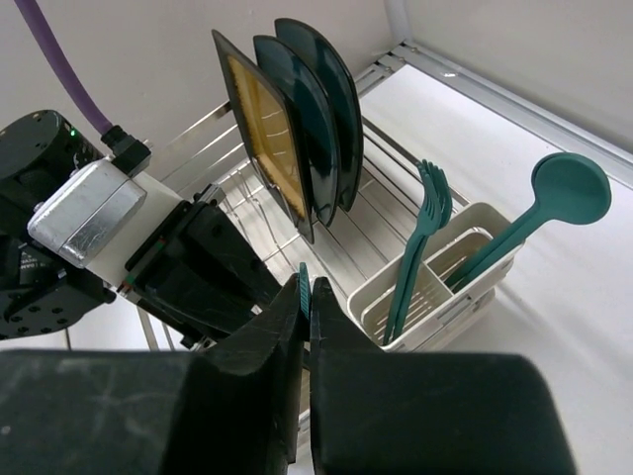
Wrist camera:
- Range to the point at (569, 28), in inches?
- Approximately 17 in.
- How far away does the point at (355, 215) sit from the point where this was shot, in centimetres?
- 50 cm from the camera.
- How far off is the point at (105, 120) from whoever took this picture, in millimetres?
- Close to 178 mm.
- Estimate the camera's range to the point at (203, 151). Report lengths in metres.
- The depth is 0.55 m.
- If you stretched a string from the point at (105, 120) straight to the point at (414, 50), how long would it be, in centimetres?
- Looks like 62 cm.
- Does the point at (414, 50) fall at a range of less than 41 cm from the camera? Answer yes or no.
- no
